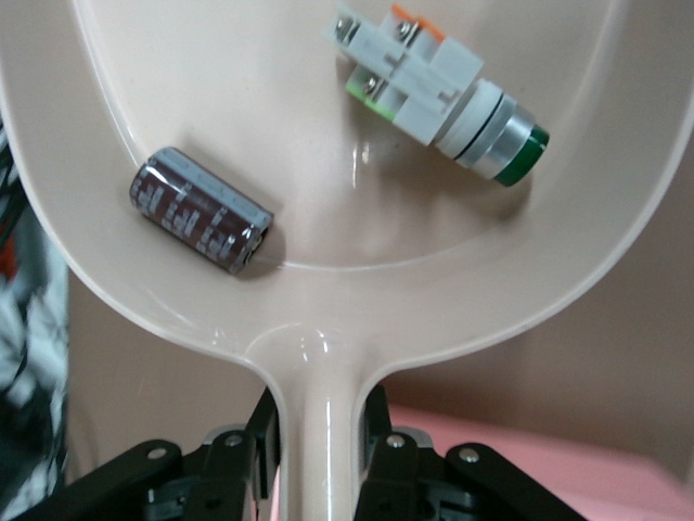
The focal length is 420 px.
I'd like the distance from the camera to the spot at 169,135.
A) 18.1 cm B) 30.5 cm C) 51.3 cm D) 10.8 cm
A

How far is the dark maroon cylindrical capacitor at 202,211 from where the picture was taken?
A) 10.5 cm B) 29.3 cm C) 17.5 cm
C

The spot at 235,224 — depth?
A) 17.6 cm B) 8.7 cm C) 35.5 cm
A

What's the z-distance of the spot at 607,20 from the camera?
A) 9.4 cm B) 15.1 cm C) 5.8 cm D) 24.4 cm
B

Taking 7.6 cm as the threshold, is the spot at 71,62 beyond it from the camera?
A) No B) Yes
B

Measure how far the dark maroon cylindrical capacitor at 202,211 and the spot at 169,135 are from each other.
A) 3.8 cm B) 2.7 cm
A

